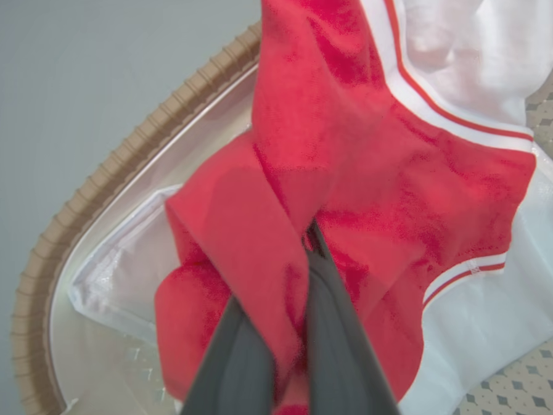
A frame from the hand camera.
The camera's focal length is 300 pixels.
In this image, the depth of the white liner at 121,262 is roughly 5.3 inches.
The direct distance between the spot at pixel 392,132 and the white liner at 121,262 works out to 5.7 inches.
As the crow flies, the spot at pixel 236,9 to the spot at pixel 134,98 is 4.9 inches.
